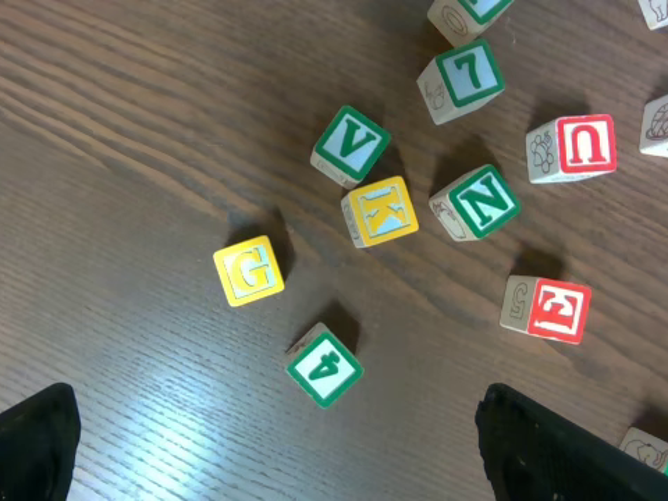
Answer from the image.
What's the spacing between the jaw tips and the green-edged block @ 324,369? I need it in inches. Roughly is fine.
Around 6 inches to the green-edged block @ 324,369.

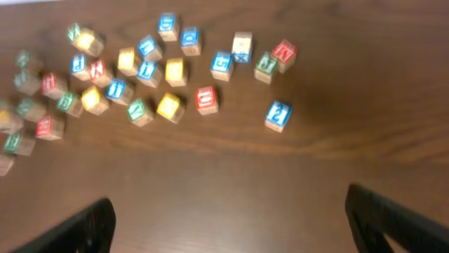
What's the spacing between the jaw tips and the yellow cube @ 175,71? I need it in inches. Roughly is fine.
Around 13 inches to the yellow cube @ 175,71.

